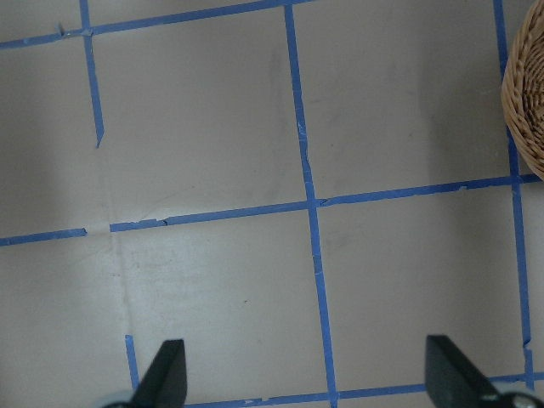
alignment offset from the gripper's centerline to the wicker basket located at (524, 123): Right 23.2 cm; up 11.1 cm
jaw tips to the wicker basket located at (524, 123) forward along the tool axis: 23.9 cm
